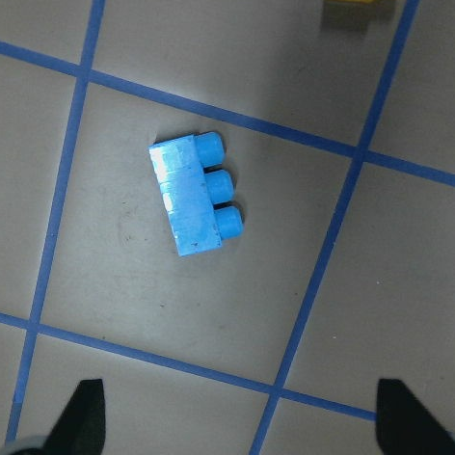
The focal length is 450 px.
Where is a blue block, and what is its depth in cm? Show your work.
Location: (190, 190)
Endpoints: (182, 136), (211, 248)
Size in pixels = √((211 − 182)² + (248 − 136)²) = 116 px
Physical size ≈ 9.1 cm
Distance from the camera = focal length × physical size ÷ size in pixels = 450 × 9.1 ÷ 116 = 35.3 cm
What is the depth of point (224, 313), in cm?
42.6
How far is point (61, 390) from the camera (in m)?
0.450
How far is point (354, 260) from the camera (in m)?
0.409
